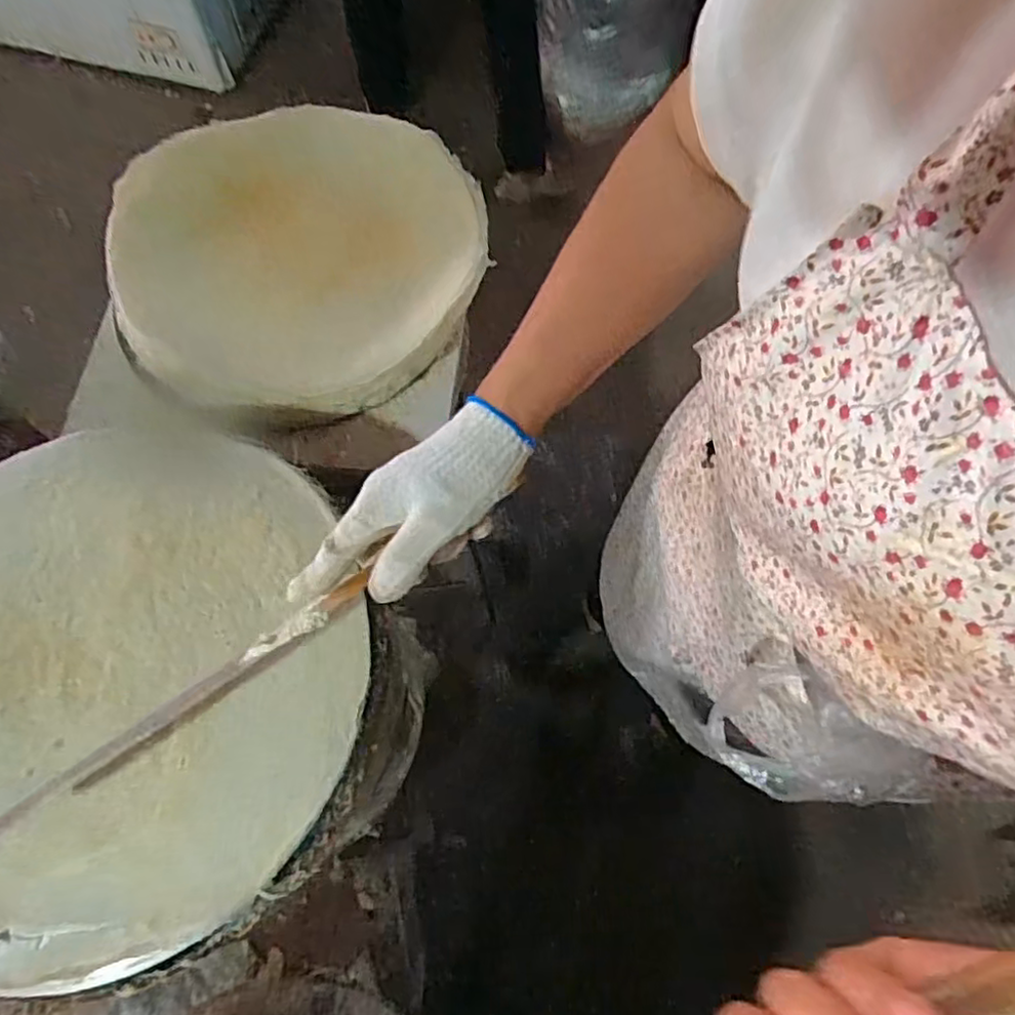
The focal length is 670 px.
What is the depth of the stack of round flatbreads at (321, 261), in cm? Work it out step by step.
Endpoints: (104, 261), (491, 261)
Physical span ≈ 41.5 cm
Span in the image = 491 − 104 = 387 px
Depth = focal length × physical span ÷ span in the image = 670 × 41.5 ÷ 387 = 71.8 cm
